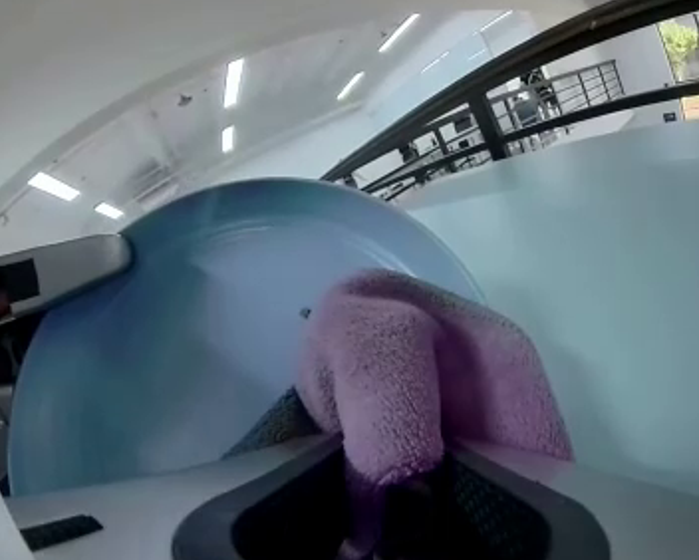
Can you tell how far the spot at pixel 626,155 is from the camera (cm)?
29.7 cm
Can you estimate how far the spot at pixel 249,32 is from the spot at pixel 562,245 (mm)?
2610 mm
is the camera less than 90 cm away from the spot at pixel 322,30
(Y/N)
N
